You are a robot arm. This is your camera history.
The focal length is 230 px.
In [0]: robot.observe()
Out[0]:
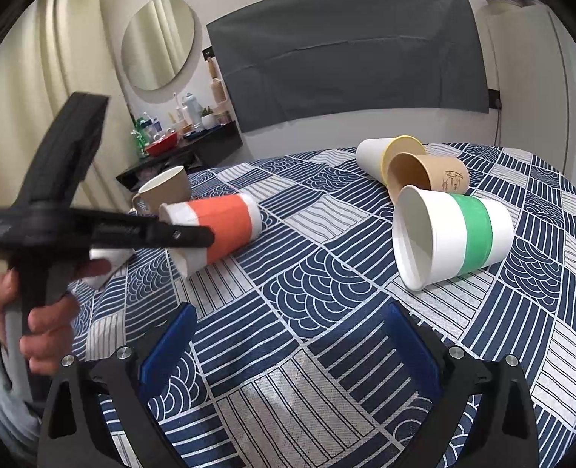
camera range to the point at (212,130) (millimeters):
897
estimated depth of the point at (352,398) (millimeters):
107
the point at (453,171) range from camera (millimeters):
191
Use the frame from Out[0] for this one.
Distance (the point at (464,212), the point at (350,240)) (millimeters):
119
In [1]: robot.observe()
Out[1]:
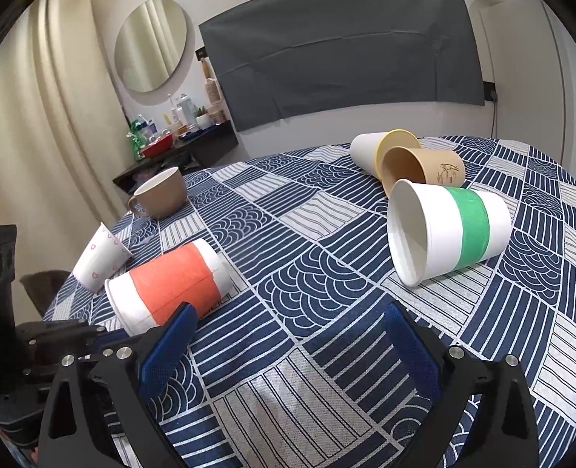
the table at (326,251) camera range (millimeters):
210
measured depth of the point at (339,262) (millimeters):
197
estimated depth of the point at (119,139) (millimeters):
987
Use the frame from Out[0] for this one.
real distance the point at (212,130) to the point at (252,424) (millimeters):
1018
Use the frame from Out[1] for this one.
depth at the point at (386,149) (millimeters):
231
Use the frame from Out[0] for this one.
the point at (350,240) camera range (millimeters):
222
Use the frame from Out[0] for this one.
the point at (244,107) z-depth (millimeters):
951
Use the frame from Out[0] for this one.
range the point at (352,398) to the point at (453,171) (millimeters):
226
